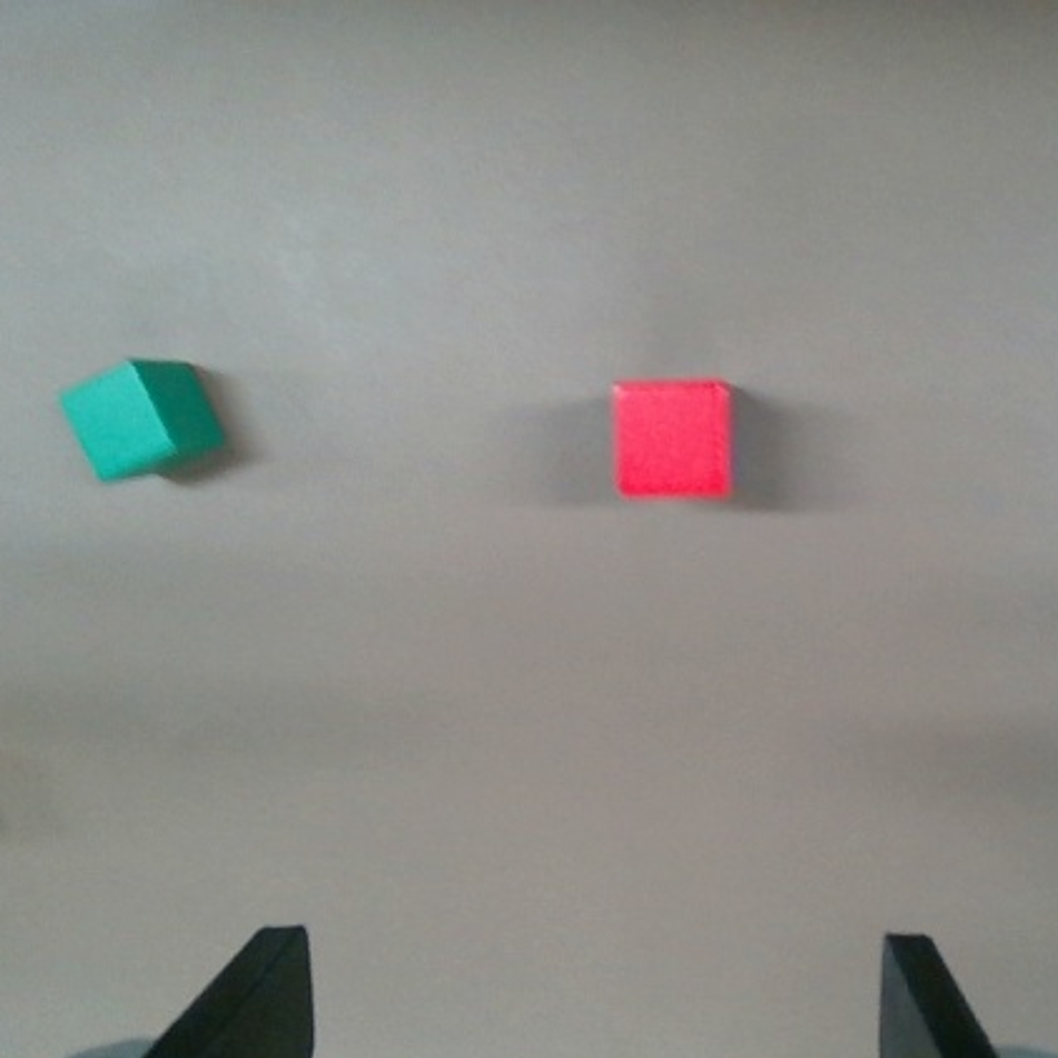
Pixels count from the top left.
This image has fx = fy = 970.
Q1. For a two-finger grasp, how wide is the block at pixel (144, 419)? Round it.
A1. 0.06m

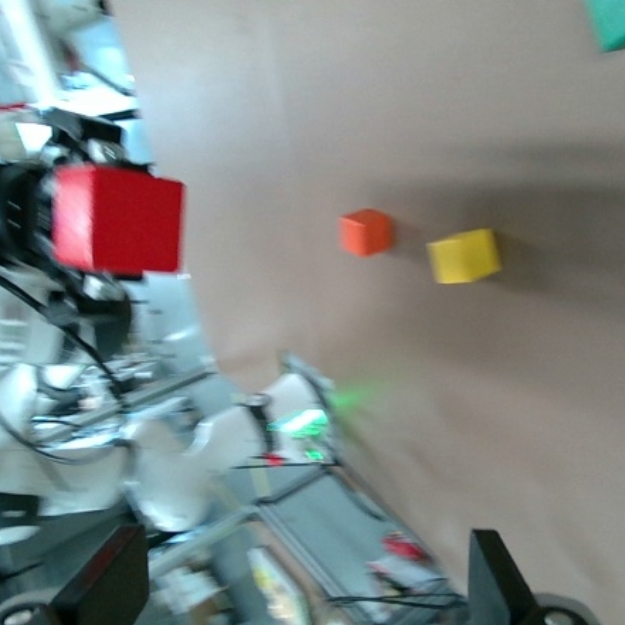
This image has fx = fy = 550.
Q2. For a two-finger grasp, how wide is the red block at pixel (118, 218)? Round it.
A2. 0.06m

